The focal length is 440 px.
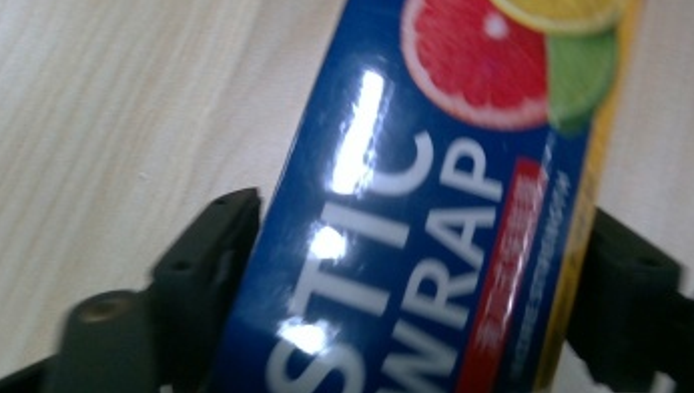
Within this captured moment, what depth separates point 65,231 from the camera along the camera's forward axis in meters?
0.121

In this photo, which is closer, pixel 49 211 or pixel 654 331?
pixel 654 331

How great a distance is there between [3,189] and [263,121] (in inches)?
2.97

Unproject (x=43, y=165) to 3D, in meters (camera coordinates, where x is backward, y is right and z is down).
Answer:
(-0.124, -0.086, -0.009)

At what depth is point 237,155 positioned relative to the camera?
0.406ft

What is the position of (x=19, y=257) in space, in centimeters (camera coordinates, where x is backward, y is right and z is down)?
(-12.0, -9.0, 1.7)

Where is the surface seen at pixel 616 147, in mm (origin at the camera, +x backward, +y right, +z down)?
(-123, 78, -14)

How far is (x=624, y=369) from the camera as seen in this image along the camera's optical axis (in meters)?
0.069

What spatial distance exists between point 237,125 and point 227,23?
0.032 m

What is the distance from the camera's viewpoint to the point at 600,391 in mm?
113

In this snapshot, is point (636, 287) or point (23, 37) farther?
point (23, 37)

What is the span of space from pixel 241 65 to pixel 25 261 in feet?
0.264

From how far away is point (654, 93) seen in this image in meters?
0.126

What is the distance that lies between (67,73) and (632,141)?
0.167m

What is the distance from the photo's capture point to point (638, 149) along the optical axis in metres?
0.123

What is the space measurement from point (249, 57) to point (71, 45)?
0.054 meters

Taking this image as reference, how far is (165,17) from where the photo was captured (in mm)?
130

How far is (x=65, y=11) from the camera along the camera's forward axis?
0.131m

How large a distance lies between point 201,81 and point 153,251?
1.98 inches

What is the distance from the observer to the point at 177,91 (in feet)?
0.416
